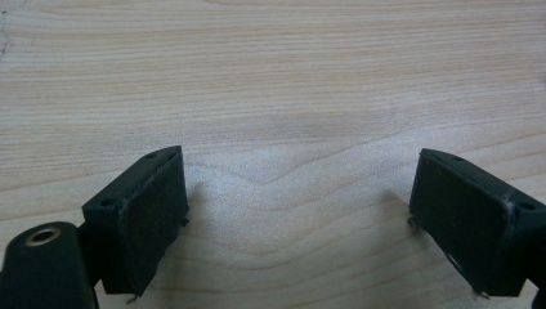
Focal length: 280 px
Of pixel 456,142 and pixel 518,268, the camera is closer to pixel 518,268.
The distance between the lens and pixel 479,134 is 11 cm.
Comparing how far pixel 439,292 and pixel 298,92 are from the camera, the nearer is pixel 439,292.
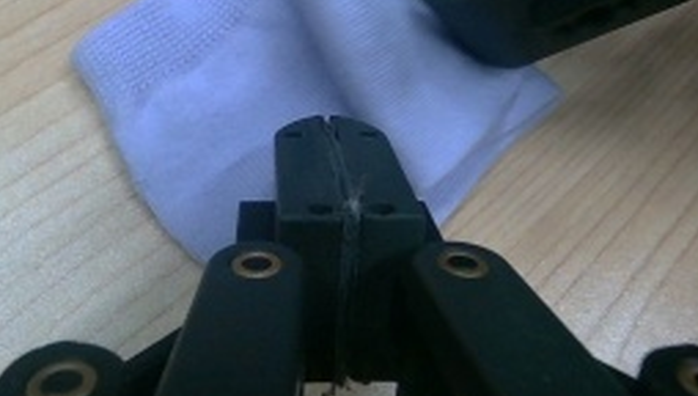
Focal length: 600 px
Of pixel 328,202 and pixel 537,182, the camera is closer to pixel 328,202.
The distance between the lens and pixel 61,42 is 12 cm.
Comparing how far pixel 364,342 and pixel 265,166 are from the camera, the nearer is pixel 364,342.
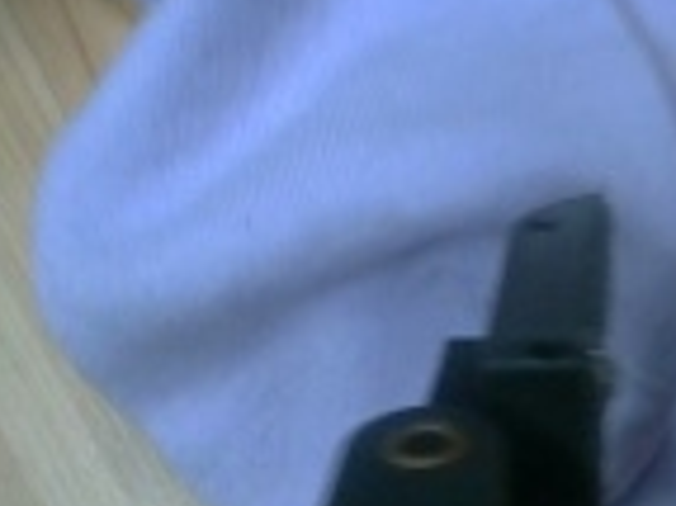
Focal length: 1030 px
Of pixel 120,295 and pixel 494,399, the camera is closer to pixel 494,399.
The distance between the lens and pixel 26,503 is 16 cm.
Comparing how far pixel 512,115 and pixel 21,2 are from the camera, the nearer is pixel 512,115.
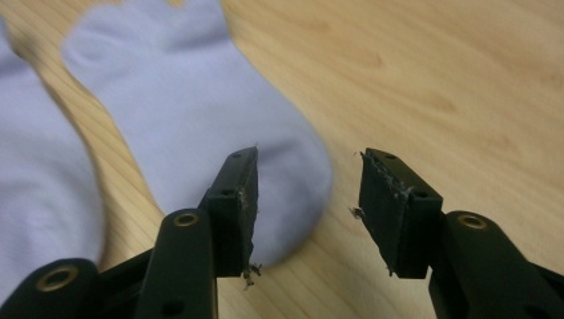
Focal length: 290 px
Of pixel 378,33 and pixel 443,165, the camera is closer to pixel 443,165.
The distance between the lens and pixel 310,275 is 13 cm.
Comparing how far pixel 335,281 and pixel 365,36 are from the camera, the nearer is pixel 335,281.
